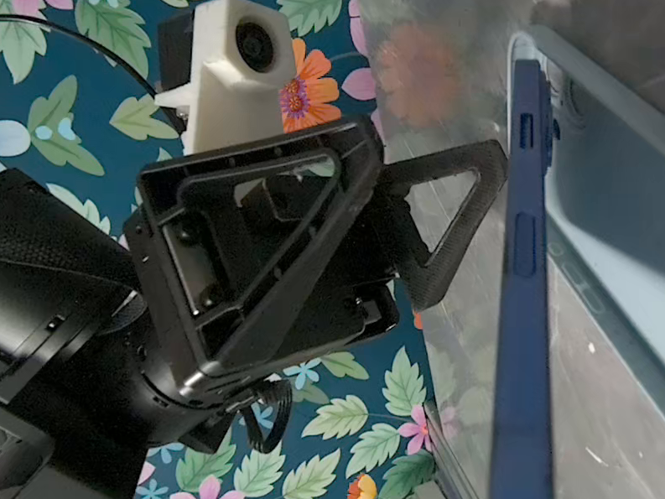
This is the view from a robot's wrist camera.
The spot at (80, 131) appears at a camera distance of 611 mm.
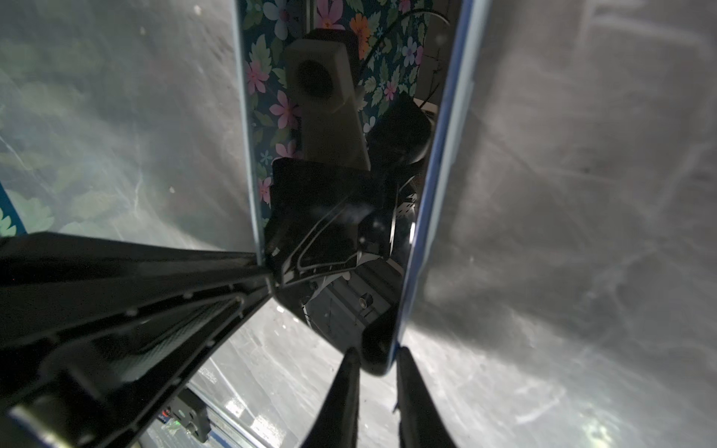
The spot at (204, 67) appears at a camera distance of 102 mm.
